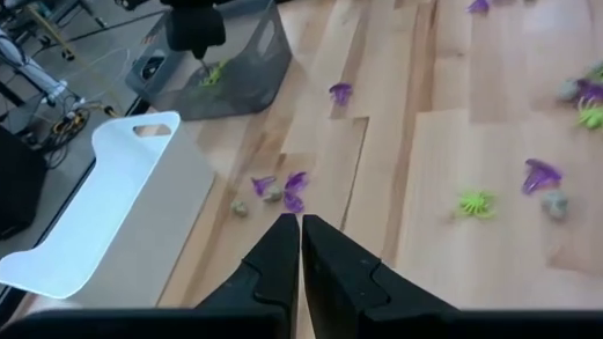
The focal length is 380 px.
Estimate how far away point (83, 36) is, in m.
4.24
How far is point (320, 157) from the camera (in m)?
0.36
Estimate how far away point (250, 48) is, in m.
0.40
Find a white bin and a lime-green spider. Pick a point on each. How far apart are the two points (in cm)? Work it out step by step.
White bin: pixel (98, 265), depth: about 28.1 cm
Lime-green spider: pixel (477, 200), depth: about 26.7 cm
Gap across the image: about 28.2 cm
Depth gap = 28.1 - 26.7 = 1.4 cm
Distance = sqrt(gap across the image^2 + depth gap^2) = sqrt(28.2^2 + 1.4^2) = 28.2 cm
